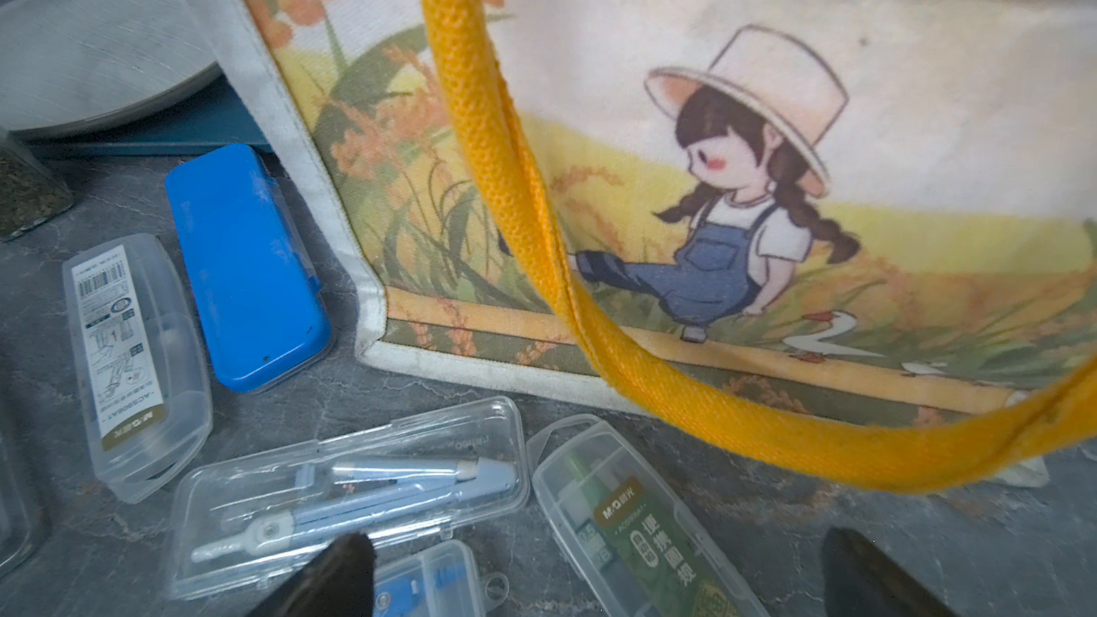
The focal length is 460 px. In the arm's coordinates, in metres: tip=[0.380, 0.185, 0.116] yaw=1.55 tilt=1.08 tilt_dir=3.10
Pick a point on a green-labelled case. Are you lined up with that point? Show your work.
Green-labelled case: at (661, 566)
Where the gripper would land, going straight down: (592, 592)
Error right in the picture ≈ 0.026 m
Error up in the picture ≈ 0.008 m
Picture right, in the arm's axes = (cos(yaw), sin(yaw)) = (cos(1.55), sin(1.55)) = (0.021, 1.000)
Picture up, in the arm's axes = (-sin(yaw), cos(yaw)) = (-1.000, 0.021)
Move = error right × picture right + error up × picture up = 0.026 × (0.021, 1.000) + 0.008 × (-1.000, 0.021) = (-0.007, 0.026) m
New position = tip + move = (0.380, 0.185) + (-0.007, 0.026) = (0.373, 0.211) m
Distance to move = √((-0.007)² + 0.026²) = 0.027 m
Lined up (within 0.02 m)? 0.027 ≥ 0.02, so no
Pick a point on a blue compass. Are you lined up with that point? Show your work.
Blue compass: at (393, 491)
Where the gripper would land, going straight down: (592, 592)
Error right in the picture ≈ -0.083 m
Error up in the picture ≈ 0.033 m
Picture right, in the arm's axes = (cos(yaw), sin(yaw)) = (cos(1.55), sin(1.55)) = (0.021, 1.000)
Picture up, in the arm's axes = (-sin(yaw), cos(yaw)) = (-1.000, 0.021)
Move = error right × picture right + error up × picture up = -0.083 × (0.021, 1.000) + 0.033 × (-1.000, 0.021) = (-0.035, -0.082) m
New position = tip + move = (0.380, 0.185) + (-0.035, -0.082) = (0.345, 0.103) m
Distance to move = √((-0.035)² + (-0.082)²) = 0.089 m
Lined up (within 0.02 m)? 0.089 ≥ 0.02, so no
